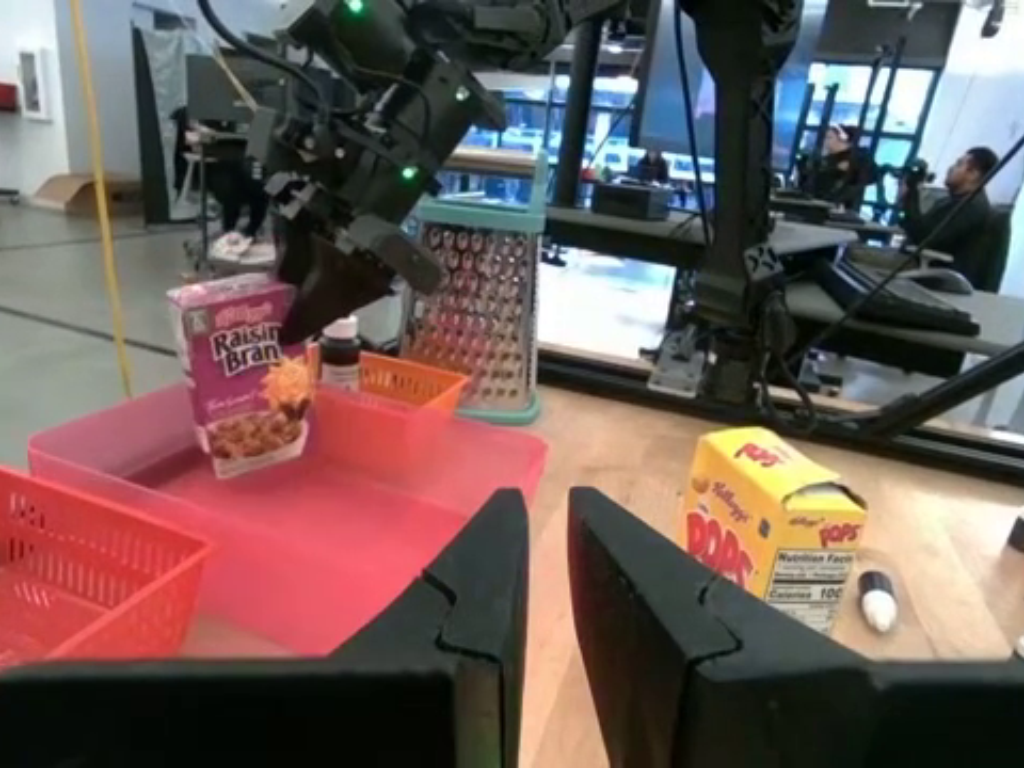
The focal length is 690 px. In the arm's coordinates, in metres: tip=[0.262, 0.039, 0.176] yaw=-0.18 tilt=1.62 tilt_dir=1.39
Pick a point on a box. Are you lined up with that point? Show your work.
Box: pixel (244, 380)
Going straight down, the gripper lands: below the picture
Offset right in the picture ≈ -0.148 m
Offset up in the picture ≈ 0.319 m
Picture right, in the arm's axes = (cos(yaw), sin(yaw)) = (cos(-0.18), sin(-0.18)) = (0.984, -0.179)
Picture up, in the arm's axes = (-sin(yaw), cos(yaw)) = (0.179, 0.984)
Move = offset right · picture right + offset up · picture up = -0.148 · (0.984, -0.179) + 0.319 · (0.179, 0.984) = (-0.089, 0.340) m
Target = tip + move = (0.262, 0.039) + (-0.089, 0.340) = (0.173, 0.379) m
Length of the move = √((-0.089)² + 0.340²) = 0.351 m
Lined up (within 0.02 m)? 0.351 ≥ 0.02, so no
